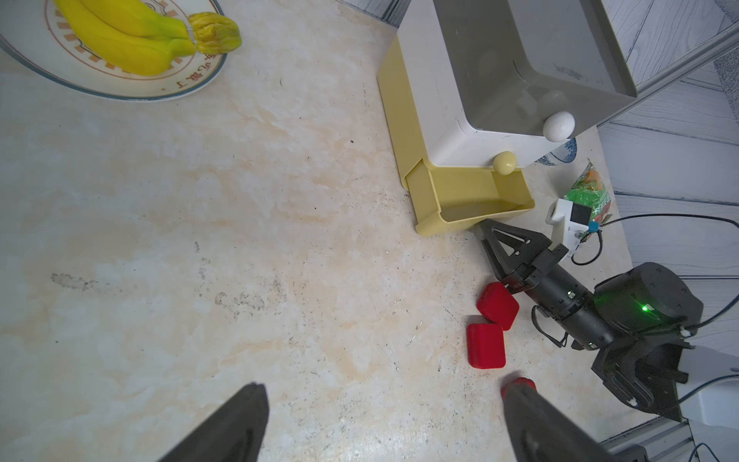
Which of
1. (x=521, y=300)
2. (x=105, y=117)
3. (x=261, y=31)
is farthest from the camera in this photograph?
(x=521, y=300)

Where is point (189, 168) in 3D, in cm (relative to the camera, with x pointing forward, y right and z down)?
(26.4, -19.2, -7.1)

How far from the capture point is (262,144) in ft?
0.98

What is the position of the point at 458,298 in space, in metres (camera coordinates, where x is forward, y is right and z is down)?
(0.366, 0.116, 0.074)

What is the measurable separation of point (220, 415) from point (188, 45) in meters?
0.33

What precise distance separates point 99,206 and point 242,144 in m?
0.13

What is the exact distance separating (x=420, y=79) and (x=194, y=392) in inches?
15.10

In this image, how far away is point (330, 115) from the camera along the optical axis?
34.4cm

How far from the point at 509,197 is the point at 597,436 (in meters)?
0.40

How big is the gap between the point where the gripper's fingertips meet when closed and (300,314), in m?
0.20

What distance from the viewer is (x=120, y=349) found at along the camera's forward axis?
216mm

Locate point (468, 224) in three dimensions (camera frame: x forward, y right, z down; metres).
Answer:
(0.362, 0.128, -0.023)

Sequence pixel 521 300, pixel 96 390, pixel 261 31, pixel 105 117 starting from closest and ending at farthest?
pixel 96 390, pixel 105 117, pixel 261 31, pixel 521 300

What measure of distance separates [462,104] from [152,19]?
29.2 centimetres

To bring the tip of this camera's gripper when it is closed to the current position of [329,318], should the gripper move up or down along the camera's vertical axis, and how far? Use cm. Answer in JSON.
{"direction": "down", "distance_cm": 2.9}

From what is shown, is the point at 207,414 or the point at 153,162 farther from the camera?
the point at 153,162

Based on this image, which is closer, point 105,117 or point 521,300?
point 105,117

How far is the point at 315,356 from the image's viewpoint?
275 mm

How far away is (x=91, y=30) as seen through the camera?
21.9cm

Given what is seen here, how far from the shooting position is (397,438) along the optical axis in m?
0.29

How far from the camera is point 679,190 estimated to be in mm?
606

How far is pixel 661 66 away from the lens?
61.3 centimetres

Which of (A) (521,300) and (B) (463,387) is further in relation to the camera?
(A) (521,300)

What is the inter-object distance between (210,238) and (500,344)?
37.3 centimetres

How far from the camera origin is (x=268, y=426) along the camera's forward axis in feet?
0.81

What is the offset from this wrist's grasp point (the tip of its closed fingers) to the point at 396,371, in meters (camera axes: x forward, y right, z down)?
(0.213, 0.023, 0.093)

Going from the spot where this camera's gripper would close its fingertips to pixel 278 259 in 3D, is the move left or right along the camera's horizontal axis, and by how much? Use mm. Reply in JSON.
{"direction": "left", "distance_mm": 107}
